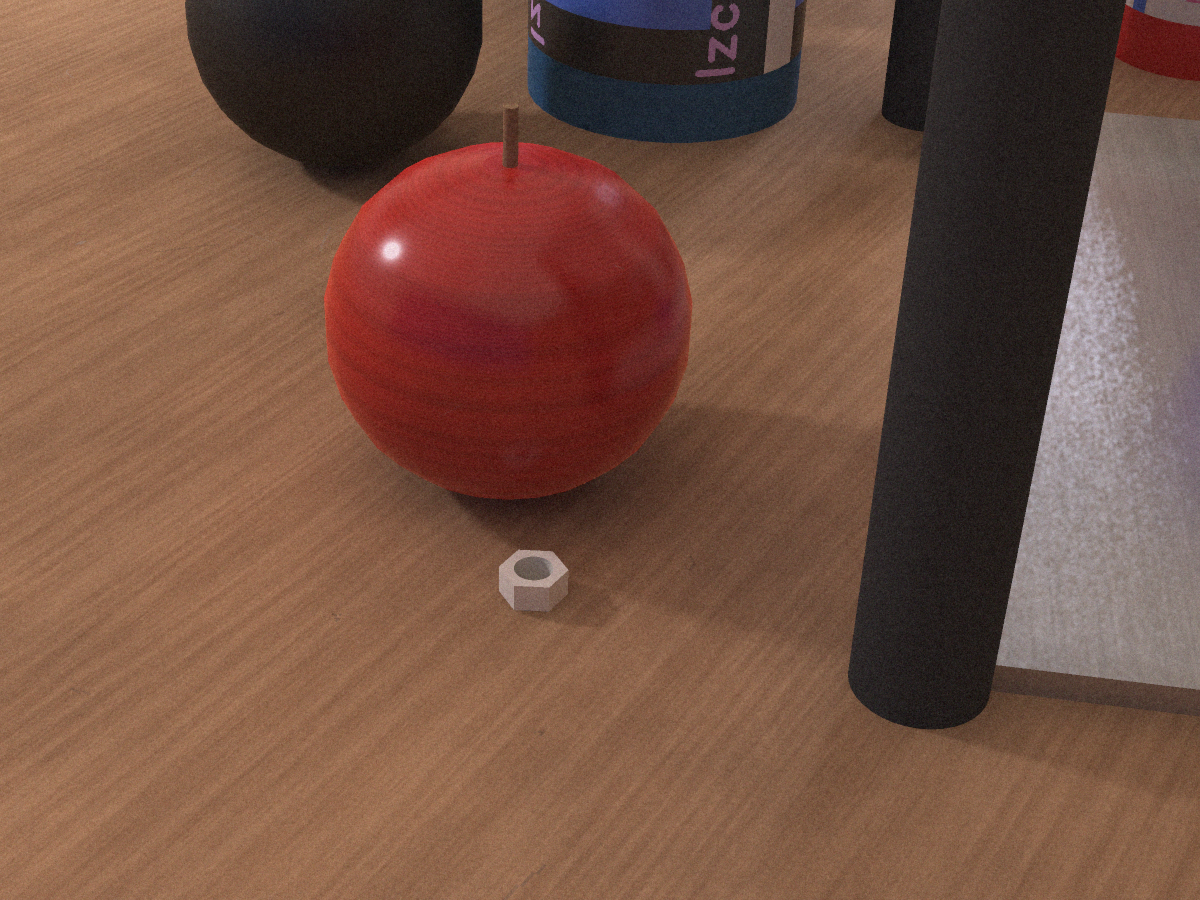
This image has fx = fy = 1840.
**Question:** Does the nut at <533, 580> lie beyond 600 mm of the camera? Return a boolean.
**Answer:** false

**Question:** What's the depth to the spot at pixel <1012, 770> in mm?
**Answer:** Close to 265 mm.

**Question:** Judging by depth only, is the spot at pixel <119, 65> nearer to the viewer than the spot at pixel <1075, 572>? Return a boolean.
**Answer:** false

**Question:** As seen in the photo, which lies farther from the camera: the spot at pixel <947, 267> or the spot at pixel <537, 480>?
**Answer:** That's the spot at pixel <537, 480>.

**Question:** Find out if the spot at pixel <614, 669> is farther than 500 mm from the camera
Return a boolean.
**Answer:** false

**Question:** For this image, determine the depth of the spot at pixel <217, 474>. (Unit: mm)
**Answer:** The spot at pixel <217, 474> sits about 322 mm away.

